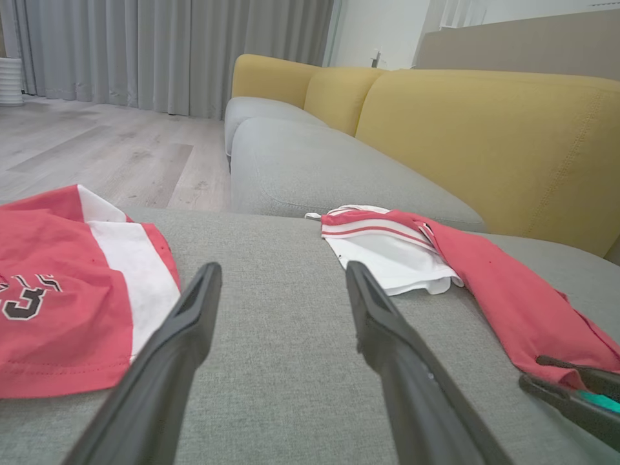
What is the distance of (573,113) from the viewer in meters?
0.676

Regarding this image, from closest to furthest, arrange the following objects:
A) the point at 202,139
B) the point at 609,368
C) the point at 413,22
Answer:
the point at 609,368, the point at 413,22, the point at 202,139

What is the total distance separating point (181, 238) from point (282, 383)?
7.60 inches

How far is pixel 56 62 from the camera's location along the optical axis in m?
2.798

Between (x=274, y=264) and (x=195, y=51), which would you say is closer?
(x=274, y=264)

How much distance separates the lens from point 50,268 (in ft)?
0.657

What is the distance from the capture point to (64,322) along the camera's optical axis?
0.162m

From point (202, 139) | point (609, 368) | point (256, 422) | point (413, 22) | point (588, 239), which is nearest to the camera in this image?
point (256, 422)

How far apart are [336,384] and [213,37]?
11.937ft

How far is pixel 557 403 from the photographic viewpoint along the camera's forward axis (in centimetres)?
21.1

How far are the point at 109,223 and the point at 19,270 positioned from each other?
0.265ft

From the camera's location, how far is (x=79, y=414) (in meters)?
0.144

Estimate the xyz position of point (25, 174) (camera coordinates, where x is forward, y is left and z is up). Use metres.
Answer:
(1.241, 1.224, 0.254)

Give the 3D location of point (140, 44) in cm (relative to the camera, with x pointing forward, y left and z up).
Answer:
(291.5, 161.6, 180.9)

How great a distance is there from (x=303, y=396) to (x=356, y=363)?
0.048m

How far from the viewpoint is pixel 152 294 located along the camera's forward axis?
206 mm

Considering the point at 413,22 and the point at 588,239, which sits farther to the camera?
the point at 413,22

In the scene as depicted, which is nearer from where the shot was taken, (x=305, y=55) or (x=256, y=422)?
(x=256, y=422)

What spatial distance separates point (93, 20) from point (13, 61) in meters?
0.892

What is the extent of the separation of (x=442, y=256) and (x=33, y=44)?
3983mm

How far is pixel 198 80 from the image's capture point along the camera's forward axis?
10.484ft

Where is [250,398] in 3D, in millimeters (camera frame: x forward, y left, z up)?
(174, 34, -95)

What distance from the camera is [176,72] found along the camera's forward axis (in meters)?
3.102
